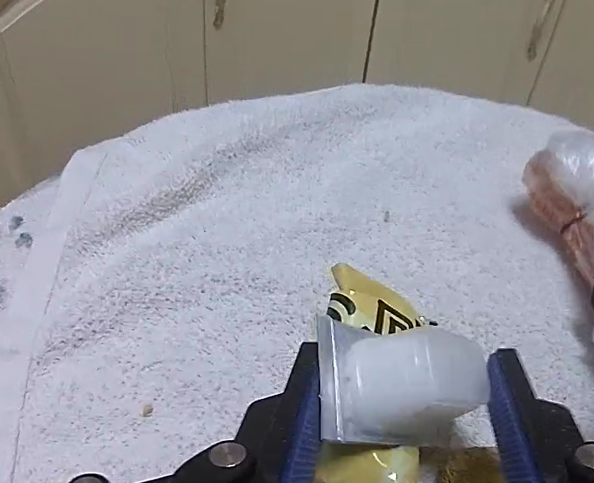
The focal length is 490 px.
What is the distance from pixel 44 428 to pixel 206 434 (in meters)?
0.053

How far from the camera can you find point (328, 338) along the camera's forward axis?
0.377ft

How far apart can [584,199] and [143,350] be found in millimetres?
163

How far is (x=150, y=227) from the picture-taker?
192mm

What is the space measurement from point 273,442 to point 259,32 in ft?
2.580

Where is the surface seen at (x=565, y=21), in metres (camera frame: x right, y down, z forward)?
(0.402, -0.348, 0.657)

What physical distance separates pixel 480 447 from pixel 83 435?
116 mm

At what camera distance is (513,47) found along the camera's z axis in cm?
75.1

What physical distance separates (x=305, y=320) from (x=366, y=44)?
90.6 cm

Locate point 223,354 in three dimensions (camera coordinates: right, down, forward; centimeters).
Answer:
(-2.4, 3.5, 15.7)

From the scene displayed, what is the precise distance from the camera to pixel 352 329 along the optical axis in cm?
11.9

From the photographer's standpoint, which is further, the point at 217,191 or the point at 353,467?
the point at 217,191

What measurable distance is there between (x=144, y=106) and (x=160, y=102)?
0.090 ft

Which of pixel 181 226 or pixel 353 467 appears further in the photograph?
pixel 181 226

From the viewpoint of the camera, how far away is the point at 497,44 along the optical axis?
2.539ft

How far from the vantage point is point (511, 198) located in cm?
20.9

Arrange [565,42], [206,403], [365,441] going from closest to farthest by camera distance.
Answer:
[365,441]
[206,403]
[565,42]

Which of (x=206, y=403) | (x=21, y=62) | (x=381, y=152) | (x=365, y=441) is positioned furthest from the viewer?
(x=21, y=62)

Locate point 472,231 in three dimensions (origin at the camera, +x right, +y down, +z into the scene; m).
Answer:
(0.070, -0.004, 0.195)

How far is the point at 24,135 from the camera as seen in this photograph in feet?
1.994

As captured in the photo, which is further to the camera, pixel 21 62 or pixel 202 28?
pixel 202 28

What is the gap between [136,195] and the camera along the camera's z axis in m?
0.202

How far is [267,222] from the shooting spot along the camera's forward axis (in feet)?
0.645
